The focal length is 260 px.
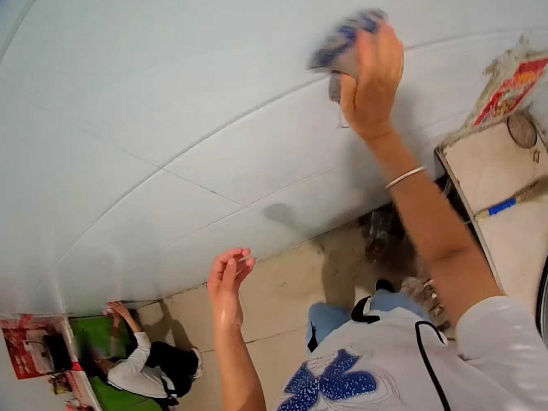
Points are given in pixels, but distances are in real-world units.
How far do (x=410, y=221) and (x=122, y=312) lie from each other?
1.692 meters

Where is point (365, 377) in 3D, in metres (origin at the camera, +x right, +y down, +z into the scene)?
(0.093, 0.195, 0.225)

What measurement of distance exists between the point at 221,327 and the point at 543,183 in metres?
1.053

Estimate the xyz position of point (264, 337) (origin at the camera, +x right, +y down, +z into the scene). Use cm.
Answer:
(-9.4, 87.9, 154.9)

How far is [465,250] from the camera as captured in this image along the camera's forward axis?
0.852 feet

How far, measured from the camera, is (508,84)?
368mm

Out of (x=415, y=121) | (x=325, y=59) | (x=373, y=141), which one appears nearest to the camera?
(x=325, y=59)

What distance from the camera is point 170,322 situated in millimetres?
1775

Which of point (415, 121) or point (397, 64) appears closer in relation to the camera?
point (397, 64)

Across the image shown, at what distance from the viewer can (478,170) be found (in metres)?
0.613

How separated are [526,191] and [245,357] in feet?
3.063

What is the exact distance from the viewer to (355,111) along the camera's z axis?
0.293 m

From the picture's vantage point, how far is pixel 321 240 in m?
1.477

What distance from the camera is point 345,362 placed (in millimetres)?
288

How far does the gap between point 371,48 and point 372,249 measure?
1.286 m

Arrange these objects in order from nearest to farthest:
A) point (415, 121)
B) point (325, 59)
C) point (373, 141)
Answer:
point (325, 59) → point (373, 141) → point (415, 121)

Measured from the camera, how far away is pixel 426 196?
28.2cm

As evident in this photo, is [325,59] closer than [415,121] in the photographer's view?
Yes

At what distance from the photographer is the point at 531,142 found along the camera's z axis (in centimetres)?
53.5

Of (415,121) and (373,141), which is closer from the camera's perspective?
(373,141)

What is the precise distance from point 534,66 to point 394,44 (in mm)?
517

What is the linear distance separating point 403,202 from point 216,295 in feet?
1.029

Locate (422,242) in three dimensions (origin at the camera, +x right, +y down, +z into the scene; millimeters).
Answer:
(197, 51, 296)
